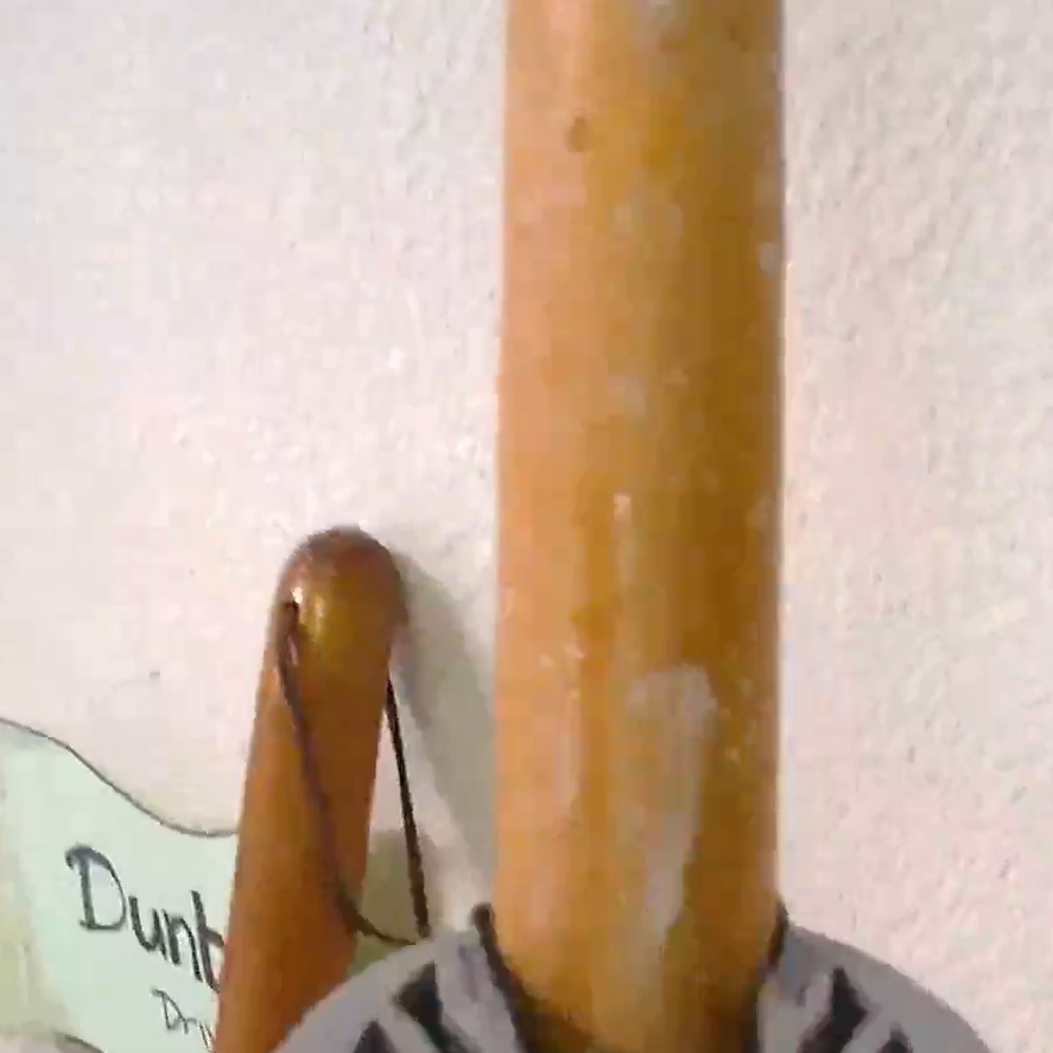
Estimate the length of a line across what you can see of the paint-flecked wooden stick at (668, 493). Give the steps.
Physical span ~ 2.2 cm
Opposite edges: (499, 492), (778, 495)
Apparent span = sqrt((778 - 499)**2 + (495 - 492)**2) = 279 px
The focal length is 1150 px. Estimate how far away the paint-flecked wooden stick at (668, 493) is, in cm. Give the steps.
Depth = focal length * physical span / apparent span = 1150 * 2.2 / 279 = 9.1 cm
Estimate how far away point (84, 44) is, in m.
0.320
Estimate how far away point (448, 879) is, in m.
0.327
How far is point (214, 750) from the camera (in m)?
0.364
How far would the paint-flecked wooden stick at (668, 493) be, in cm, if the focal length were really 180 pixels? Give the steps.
Depth = focal length * physical span / apparent span = 180 * 2.2 / 279 = 1.4 cm
